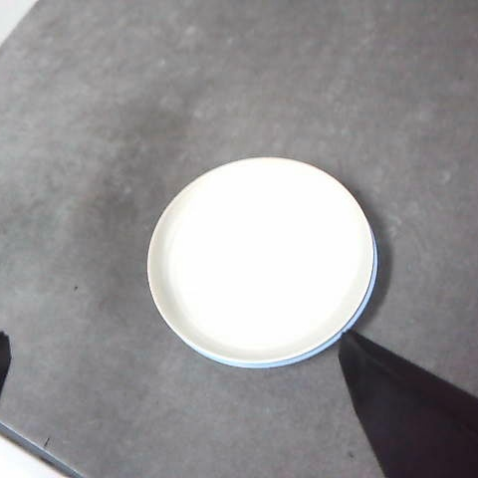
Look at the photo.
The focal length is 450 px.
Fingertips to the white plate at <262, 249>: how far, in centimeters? Around 32.4cm to the white plate at <262, 249>.
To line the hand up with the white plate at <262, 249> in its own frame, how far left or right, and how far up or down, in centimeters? It's 8.5cm to the right and 9.6cm down in the gripper's frame.
